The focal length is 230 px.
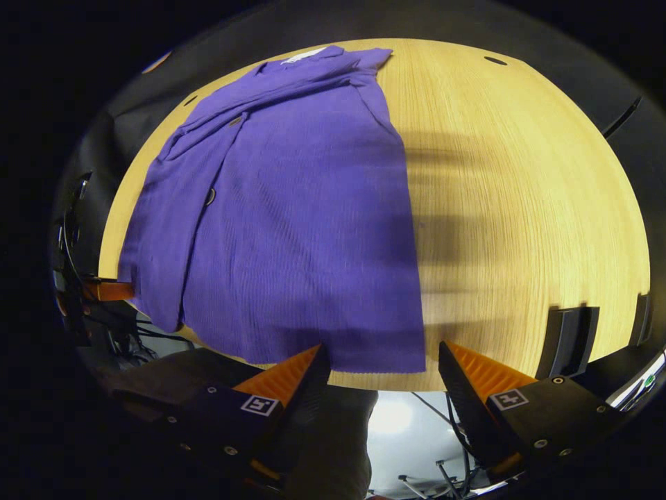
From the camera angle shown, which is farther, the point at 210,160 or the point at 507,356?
the point at 210,160

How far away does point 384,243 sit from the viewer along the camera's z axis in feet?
0.476

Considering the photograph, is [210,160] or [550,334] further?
[210,160]

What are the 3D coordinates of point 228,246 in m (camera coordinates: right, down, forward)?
(-0.087, -0.003, 0.171)

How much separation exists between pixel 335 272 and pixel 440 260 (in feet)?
0.235

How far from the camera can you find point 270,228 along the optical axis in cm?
16.4

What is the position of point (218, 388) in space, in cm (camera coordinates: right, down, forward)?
(-5.9, 7.1, 7.6)

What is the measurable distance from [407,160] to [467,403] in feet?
0.628

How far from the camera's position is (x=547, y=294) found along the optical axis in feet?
0.352

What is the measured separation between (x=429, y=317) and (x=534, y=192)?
5.95 inches

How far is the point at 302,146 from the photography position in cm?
18.0

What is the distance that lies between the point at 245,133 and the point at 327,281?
206mm

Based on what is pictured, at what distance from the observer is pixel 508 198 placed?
0.433 feet

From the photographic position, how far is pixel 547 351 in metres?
0.092

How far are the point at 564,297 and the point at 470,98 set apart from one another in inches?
10.37

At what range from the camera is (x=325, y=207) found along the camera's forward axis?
0.159m

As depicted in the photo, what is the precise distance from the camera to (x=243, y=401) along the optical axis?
2.71 inches

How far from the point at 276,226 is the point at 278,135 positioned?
0.112 meters

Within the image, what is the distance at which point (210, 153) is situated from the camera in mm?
209

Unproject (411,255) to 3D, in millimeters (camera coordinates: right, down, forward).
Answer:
(51, 4, 140)

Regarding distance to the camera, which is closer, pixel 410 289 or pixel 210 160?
pixel 410 289
